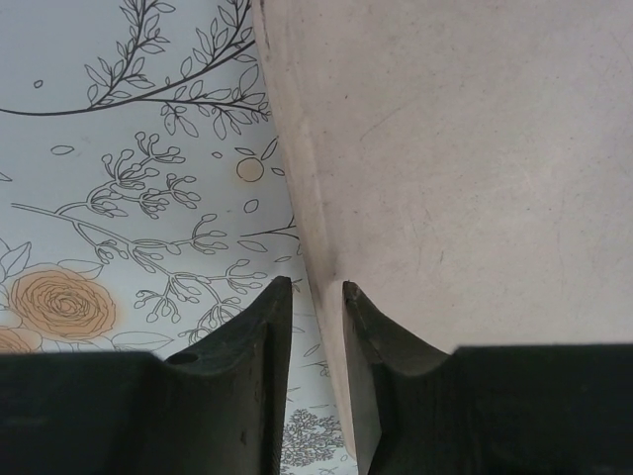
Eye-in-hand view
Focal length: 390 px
Going by depth from the camera, is the spot at pixel 64,319 the nearer one relative to the spot at pixel 110,212? (yes/no)
no
What depth does the camera see the spot at pixel 397,282 at? A rough figure will do.
6 in
Which of the spot at pixel 249,185 and the spot at pixel 366,433 is at the front, depth-wise?
the spot at pixel 366,433
